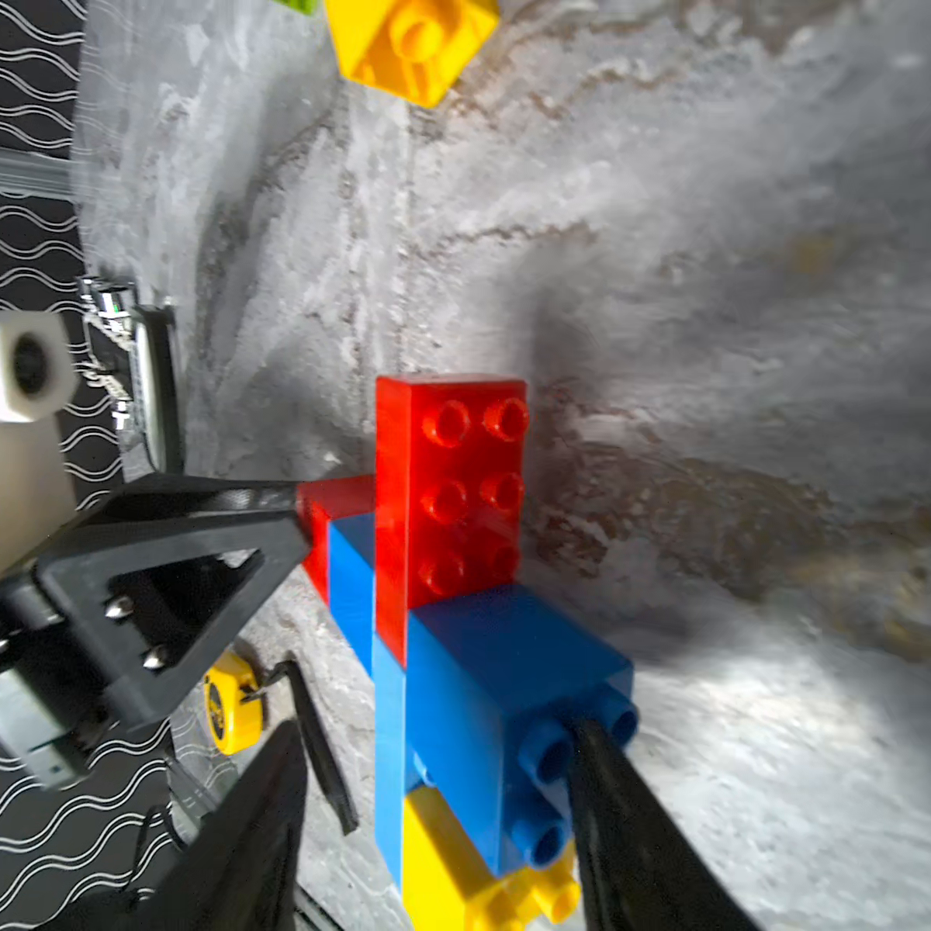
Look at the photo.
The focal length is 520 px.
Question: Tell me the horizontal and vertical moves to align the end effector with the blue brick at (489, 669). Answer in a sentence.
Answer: Before approaching the blue brick at (489, 669), the arm must first move 0.4 inches right and 0.3 inches up.

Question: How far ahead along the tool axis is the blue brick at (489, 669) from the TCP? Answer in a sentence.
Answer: The forward distance from the fingertips along the tool axis to the blue brick at (489, 669) is 0.4 inches.

